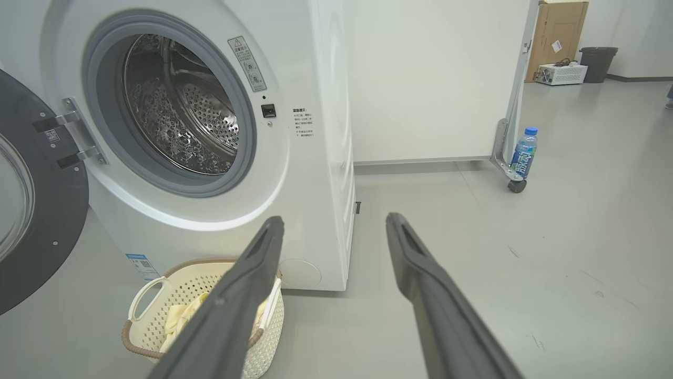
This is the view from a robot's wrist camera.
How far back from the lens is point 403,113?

1018 millimetres, roughly.

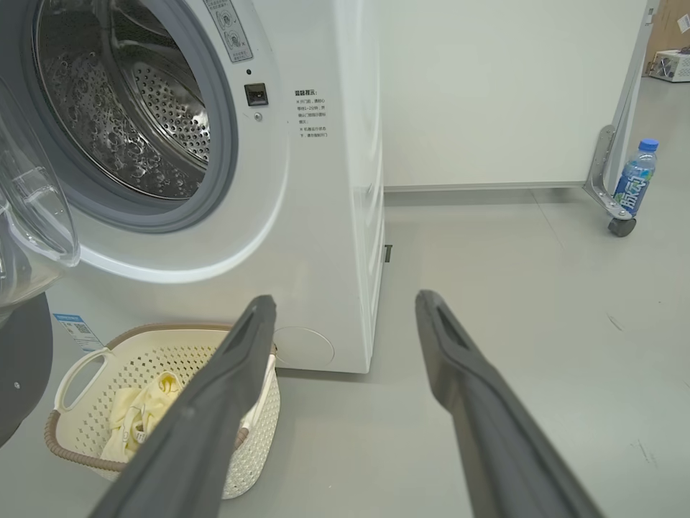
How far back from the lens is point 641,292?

711 millimetres, roughly.

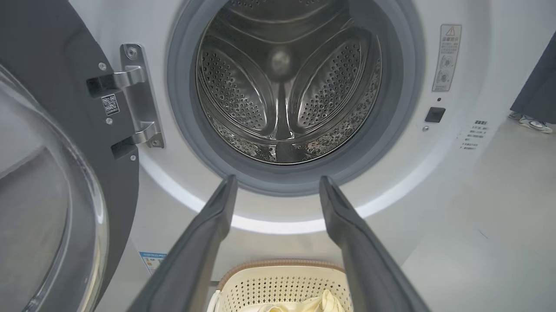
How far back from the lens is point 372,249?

67 millimetres, roughly.

